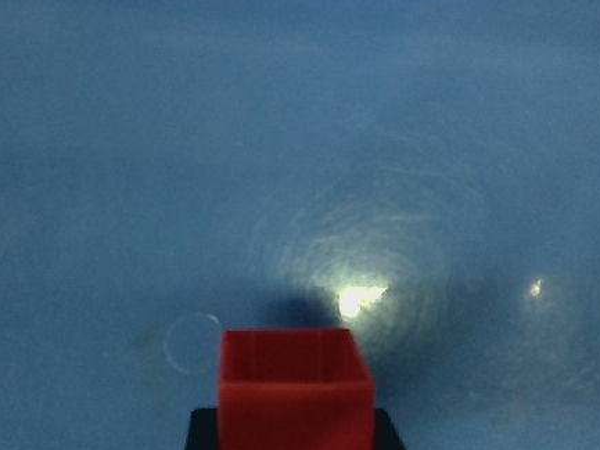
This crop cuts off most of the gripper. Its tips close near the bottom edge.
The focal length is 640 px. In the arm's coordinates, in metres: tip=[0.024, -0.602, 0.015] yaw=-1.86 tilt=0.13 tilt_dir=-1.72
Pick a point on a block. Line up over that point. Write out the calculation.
Block: pixel (294, 425)
Going straight down, the gripper lands at: (295, 443)
Error right in the image ~ -0.005 m
Error up in the image ~ 0.016 m
Image right, in the arm's axes = (cos(yaw), sin(yaw)) = (cos(-1.86), sin(-1.86)) = (-0.285, -0.958)
Image up, in the arm's axes = (-sin(yaw), cos(yaw)) = (0.958, -0.285)
Move = error right * image right + error up * image up = -0.005 * (-0.285, -0.958) + 0.016 * (0.958, -0.285) = (0.017, 0.000) m
Target = tip + move = (0.024, -0.602) + (0.017, 0.000) = (0.041, -0.602) m
Distance to move = sqrt(0.017**2 + 0.000**2) = 0.017 m
Lined up before the move (within 0.02 m)? 0.017 < 0.02, so yes
